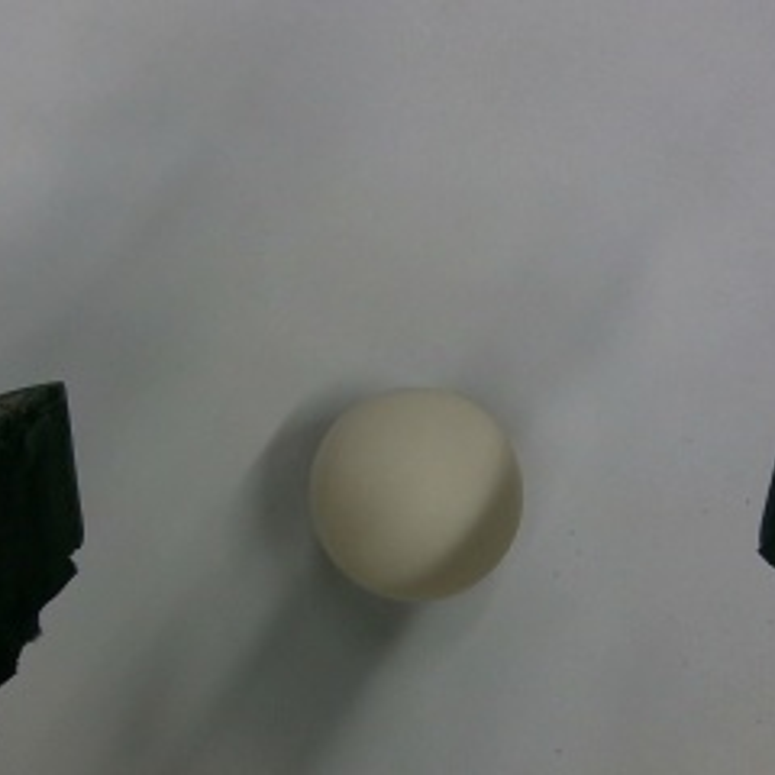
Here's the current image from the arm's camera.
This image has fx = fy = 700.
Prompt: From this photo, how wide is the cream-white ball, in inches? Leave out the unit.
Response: 1.5

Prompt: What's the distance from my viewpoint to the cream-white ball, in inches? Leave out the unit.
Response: 4.6

